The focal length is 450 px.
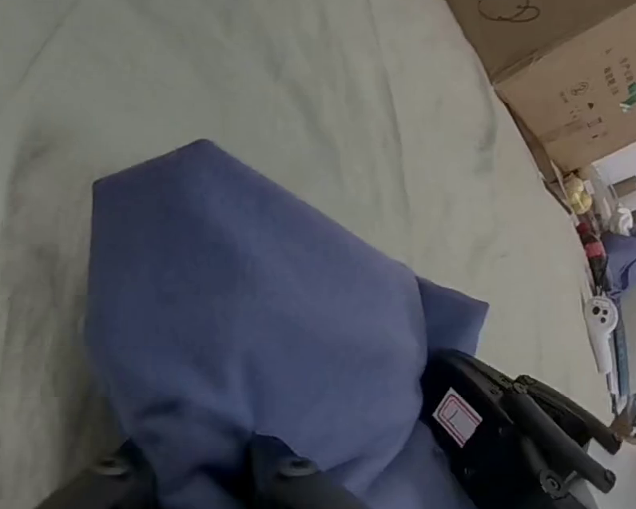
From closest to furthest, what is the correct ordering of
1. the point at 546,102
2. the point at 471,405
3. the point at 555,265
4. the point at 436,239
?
the point at 471,405, the point at 436,239, the point at 555,265, the point at 546,102

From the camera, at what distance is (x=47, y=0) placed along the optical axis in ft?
0.461

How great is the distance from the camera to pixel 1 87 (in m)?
0.118

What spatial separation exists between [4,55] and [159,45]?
0.241 feet

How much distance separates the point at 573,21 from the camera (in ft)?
2.135

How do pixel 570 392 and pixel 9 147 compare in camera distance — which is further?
pixel 570 392

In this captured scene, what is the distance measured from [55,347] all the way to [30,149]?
6.5 cm

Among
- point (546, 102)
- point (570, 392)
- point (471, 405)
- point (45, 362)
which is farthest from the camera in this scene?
point (546, 102)

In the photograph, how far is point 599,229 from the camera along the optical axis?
106.2cm

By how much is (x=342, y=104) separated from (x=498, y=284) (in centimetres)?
21.9

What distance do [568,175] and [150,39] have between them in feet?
3.958

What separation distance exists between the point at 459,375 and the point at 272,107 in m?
0.157

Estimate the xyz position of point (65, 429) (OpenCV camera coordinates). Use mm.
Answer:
(-68, 51, 107)

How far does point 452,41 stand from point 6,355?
0.707 metres

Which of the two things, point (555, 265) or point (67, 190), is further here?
point (555, 265)

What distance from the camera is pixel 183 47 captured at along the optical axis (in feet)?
0.623

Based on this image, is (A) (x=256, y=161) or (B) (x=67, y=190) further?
(A) (x=256, y=161)

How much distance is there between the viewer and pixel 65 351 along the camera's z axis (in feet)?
0.374

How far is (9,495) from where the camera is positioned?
89mm

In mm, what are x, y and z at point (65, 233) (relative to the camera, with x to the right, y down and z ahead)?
(-77, -6, 124)

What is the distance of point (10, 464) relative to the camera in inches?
3.62

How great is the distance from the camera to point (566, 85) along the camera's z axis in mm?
762

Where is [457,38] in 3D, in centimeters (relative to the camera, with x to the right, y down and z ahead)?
(24.5, -34.7, 68.4)
